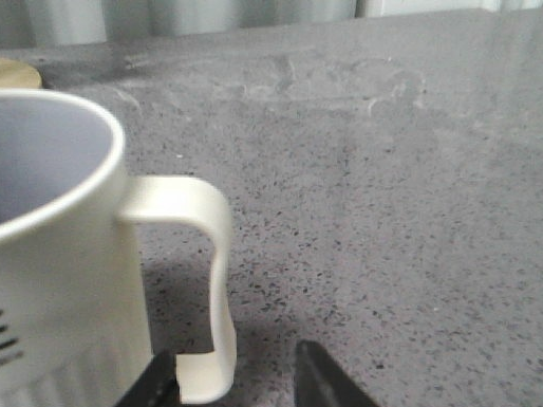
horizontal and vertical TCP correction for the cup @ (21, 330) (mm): left 46, up 15
